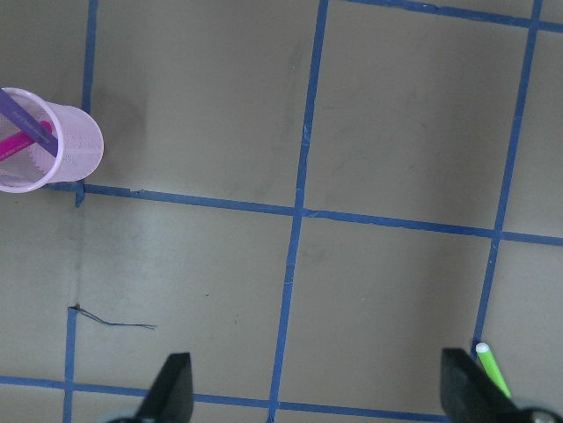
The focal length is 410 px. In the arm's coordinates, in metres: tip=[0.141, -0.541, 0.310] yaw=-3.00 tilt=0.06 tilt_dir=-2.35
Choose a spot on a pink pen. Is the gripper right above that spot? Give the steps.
Pink pen: at (20, 140)
Going straight down, the gripper lands at: (283, 244)
Gap right in the picture ≈ -0.245 m
Gap up in the picture ≈ 0.115 m
Picture right, in the arm's axes = (cos(yaw), sin(yaw)) = (cos(-3.00), sin(-3.00)) = (-0.990, -0.141)
Picture up, in the arm's axes = (-sin(yaw), cos(yaw)) = (0.141, -0.990)
Move = gap right * picture right + gap up * picture up = -0.245 * (-0.990, -0.141) + 0.115 * (0.141, -0.990) = (0.259, -0.079) m
Goal = tip + move = (0.141, -0.541) + (0.259, -0.079) = (0.400, -0.620) m
Length of the move = sqrt(0.259^2 + (-0.079)^2) = 0.271 m
Lined up (within 0.02 m)? 0.271 >= 0.02, so no
